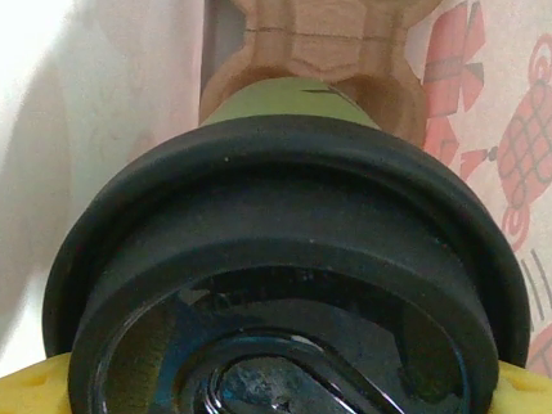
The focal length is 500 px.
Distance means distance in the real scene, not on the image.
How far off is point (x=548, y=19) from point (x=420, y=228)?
The straight-line distance between point (x=420, y=228) and point (x=548, y=19) is 10.4 cm.
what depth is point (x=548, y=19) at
The z-distance from the camera to point (x=548, y=19) is 14.3 cm.
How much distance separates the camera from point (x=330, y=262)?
The depth of point (x=330, y=262) is 6.5 cm.
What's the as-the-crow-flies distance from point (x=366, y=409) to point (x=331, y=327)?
A string stretched from point (x=366, y=409) to point (x=331, y=327) would measure 1.6 cm.
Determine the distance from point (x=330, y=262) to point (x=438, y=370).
The distance of point (x=330, y=262) from point (x=438, y=370) is about 2.9 cm.
